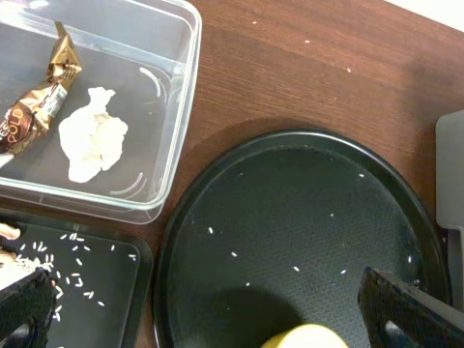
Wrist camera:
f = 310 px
Ignoring sideways offset, the gold wrapper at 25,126 is ahead of the fingertips along the gripper's pointing direction by 21.0 cm.
The gripper's remaining advance to be level with the black tray at 306,206 is 25.3 cm.
For the fingers to line up with the black tray at 306,206, the hand should shift 11.8 cm right.
To reach the gold wrapper, the hand has to go left.
